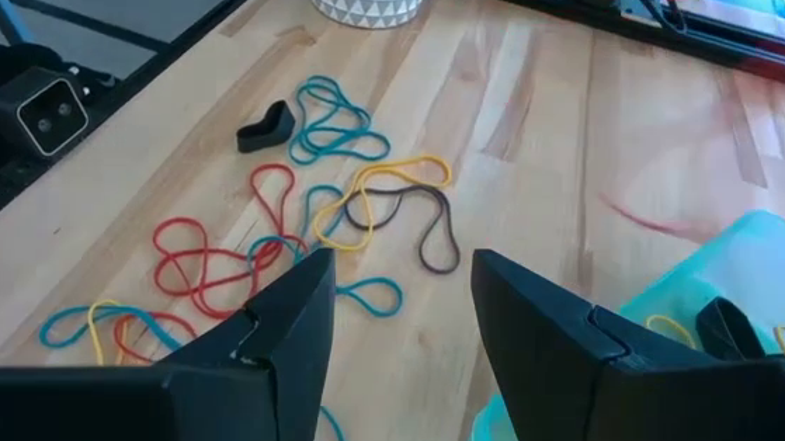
(1) If the end effector wanted to touch the bin @ x=753, y=275, how should it shift along each of its own axes in cm?
Solution: right 27.1cm; down 11.8cm; forward 19.6cm
